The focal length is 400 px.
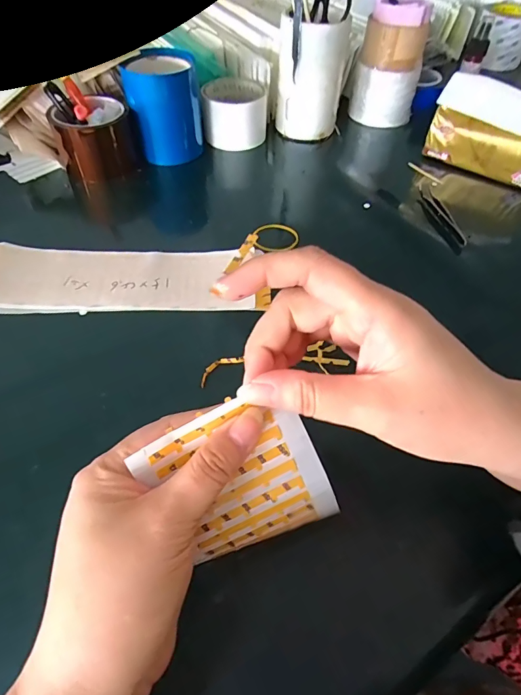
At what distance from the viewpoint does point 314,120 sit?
0.544 metres

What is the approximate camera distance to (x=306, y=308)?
198mm

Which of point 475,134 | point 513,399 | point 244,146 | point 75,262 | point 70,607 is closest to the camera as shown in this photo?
point 70,607

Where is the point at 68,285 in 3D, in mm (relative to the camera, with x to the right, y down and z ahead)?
(-182, -58, 378)

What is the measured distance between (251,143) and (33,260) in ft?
1.061

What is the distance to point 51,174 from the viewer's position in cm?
49.8

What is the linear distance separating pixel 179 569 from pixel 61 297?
290 mm

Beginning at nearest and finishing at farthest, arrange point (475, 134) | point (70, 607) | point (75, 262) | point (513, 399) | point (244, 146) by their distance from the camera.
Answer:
point (70, 607), point (513, 399), point (75, 262), point (475, 134), point (244, 146)

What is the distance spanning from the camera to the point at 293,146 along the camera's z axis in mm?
569

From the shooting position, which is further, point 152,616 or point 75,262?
point 75,262

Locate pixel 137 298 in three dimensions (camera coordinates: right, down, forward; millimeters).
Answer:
(-115, -46, 372)

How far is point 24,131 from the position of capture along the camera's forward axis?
489 millimetres

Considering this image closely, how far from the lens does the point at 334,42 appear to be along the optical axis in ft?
1.544

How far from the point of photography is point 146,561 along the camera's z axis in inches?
5.99

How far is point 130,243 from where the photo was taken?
57.8 centimetres

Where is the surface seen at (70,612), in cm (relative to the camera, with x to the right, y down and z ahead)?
(-7.1, 9.9, 14.9)

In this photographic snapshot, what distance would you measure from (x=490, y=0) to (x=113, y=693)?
1.064 m

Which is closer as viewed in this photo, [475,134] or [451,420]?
[451,420]

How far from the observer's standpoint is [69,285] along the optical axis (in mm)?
378

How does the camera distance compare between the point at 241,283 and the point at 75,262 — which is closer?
the point at 241,283

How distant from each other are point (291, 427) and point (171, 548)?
0.253 ft

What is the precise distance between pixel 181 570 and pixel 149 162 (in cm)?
49.7

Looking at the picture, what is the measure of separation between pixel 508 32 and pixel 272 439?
2.759 feet
